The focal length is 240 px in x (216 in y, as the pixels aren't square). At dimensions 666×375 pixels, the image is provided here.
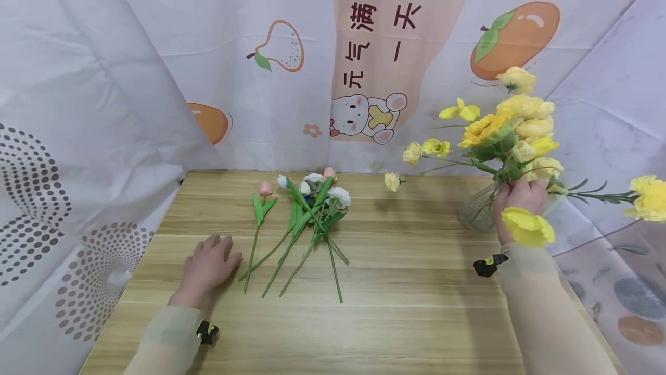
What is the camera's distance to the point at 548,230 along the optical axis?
0.293m

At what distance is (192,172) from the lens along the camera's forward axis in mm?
764

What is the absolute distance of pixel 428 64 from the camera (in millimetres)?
486

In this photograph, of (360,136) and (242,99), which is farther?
(360,136)

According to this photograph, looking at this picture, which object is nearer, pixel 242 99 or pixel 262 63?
pixel 262 63

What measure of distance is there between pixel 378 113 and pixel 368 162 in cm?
18.9

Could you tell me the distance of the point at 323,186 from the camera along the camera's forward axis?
66.2 centimetres

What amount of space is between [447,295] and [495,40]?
584mm

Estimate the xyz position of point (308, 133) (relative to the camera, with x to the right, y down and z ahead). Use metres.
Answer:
(-0.052, -0.154, 0.625)

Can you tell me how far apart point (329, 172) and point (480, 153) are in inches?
14.75

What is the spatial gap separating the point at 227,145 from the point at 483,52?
65.3 centimetres

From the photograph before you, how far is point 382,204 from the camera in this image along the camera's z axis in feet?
2.319

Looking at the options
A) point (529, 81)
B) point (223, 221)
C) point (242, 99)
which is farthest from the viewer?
point (223, 221)

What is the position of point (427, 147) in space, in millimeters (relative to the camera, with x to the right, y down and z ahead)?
(189, -84, 460)

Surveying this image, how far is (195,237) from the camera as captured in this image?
602 mm

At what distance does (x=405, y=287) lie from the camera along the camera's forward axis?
1.810 ft

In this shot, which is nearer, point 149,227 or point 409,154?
point 409,154

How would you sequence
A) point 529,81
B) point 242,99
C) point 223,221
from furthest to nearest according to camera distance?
point 223,221 > point 242,99 > point 529,81

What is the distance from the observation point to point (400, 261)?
592 mm

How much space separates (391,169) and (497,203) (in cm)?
32.9

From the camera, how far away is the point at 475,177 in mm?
784

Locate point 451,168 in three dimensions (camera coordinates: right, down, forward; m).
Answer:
(0.401, -0.066, 0.790)

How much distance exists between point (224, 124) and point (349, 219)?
424 mm
